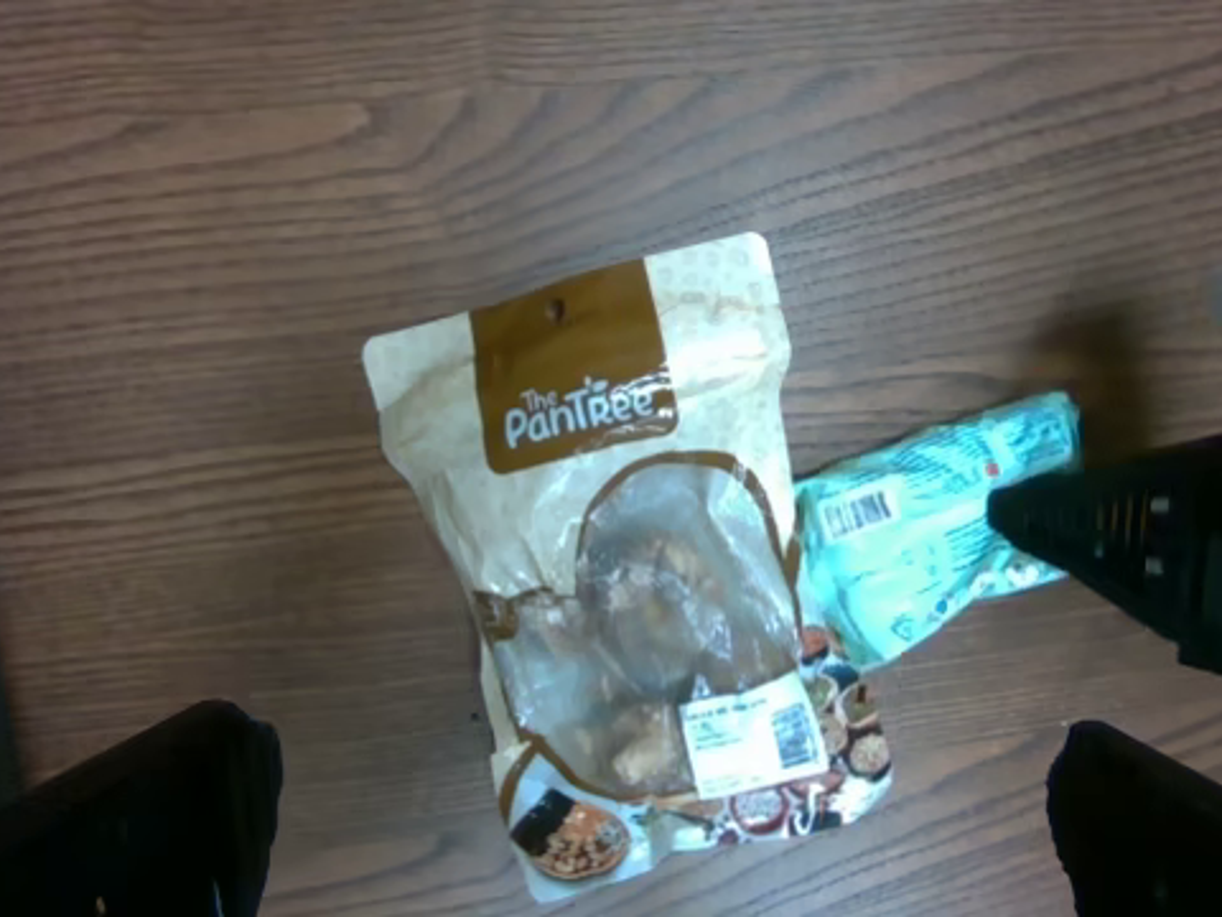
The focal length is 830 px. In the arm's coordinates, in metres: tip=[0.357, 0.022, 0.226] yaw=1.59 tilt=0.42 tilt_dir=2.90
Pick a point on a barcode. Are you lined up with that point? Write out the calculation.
Barcode: at (859, 513)
Going straight down, the gripper lands at: (595, 525)
Gap right in the image: about 0.102 m
Gap up in the image: about 0.002 m
Image right, in the arm's axes = (cos(yaw), sin(yaw)) = (cos(1.59), sin(1.59)) = (-0.019, 1.000)
Image up, in the arm's axes = (-sin(yaw), cos(yaw)) = (-1.000, -0.019)
Move = gap right * image right + gap up * image up = 0.102 * (-0.019, 1.000) + 0.002 * (-1.000, -0.019) = (-0.004, 0.102) m
New position = tip + move = (0.357, 0.022) + (-0.004, 0.102) = (0.353, 0.124) m
Distance to move = sqrt((-0.004)^2 + 0.102^2) = 0.102 m
Lined up (within 0.02 m)? 0.102 >= 0.02, so no
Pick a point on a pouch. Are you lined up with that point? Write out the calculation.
Pouch: at (635, 561)
Going straight down, the gripper lands at: (595, 525)
Gap right in the image: about 0.015 m
Gap up in the image: about -0.013 m
Image right, in the arm's axes = (cos(yaw), sin(yaw)) = (cos(1.59), sin(1.59)) = (-0.019, 1.000)
Image up, in the arm's axes = (-sin(yaw), cos(yaw)) = (-1.000, -0.019)
Move = gap right * image right + gap up * image up = 0.015 * (-0.019, 1.000) + (-0.013) * (-1.000, -0.019) = (0.013, 0.015) m
New position = tip + move = (0.357, 0.022) + (0.013, 0.015) = (0.370, 0.037) m
Distance to move = sqrt(0.013^2 + 0.015^2) = 0.01985 m
Lined up (within 0.02 m)? 0.01985 < 0.02, so yes
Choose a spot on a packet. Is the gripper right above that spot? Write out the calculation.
Packet: at (925, 520)
Going straight down, the gripper lands at: (595, 525)
Gap right in the image: about 0.128 m
Gap up in the image: about 0.000 m
Image right, in the arm's axes = (cos(yaw), sin(yaw)) = (cos(1.59), sin(1.59)) = (-0.019, 1.000)
Image up, in the arm's axes = (-sin(yaw), cos(yaw)) = (-1.000, -0.019)
Move = gap right * image right + gap up * image up = 0.128 * (-0.019, 1.000) + 0.000 * (-1.000, -0.019) = (-0.002, 0.128) m
New position = tip + move = (0.357, 0.022) + (-0.002, 0.128) = (0.355, 0.150) m
Distance to move = sqrt((-0.002)^2 + 0.128^2) = 0.128 m
Lined up (within 0.02 m)? 0.128 >= 0.02, so no
